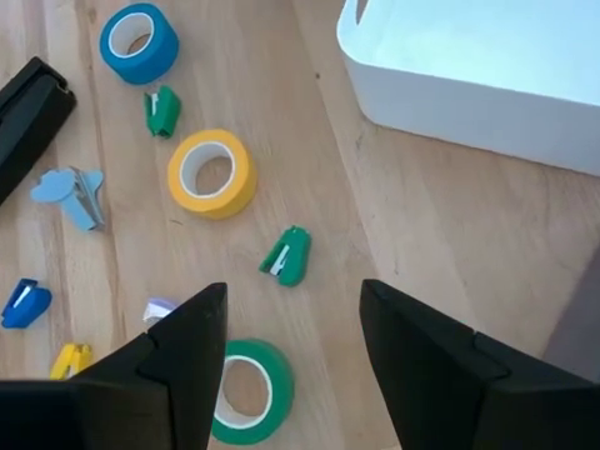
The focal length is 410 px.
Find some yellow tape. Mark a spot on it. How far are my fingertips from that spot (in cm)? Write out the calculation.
Where the fingertips would meet: pixel (294, 296), depth ~ 10.9 cm
Yellow tape: pixel (209, 144), depth ~ 29.2 cm
Ahead = object depth - fingertip depth = 29.2 - 10.9 = 18.3 cm
Right of the fingertips ~ -4.3 cm
Down from the fingertips ~ -7.9 cm
Distance = sqrt(ahead**2 + right**2 + down**2) = sqrt(18.3**2 + (-4.3)**2 + (-7.9)**2) = 20.4 cm
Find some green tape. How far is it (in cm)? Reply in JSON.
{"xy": [240, 430], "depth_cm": 24.0}
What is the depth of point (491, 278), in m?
0.24
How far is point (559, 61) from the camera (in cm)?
25.7
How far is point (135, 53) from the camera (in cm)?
32.7
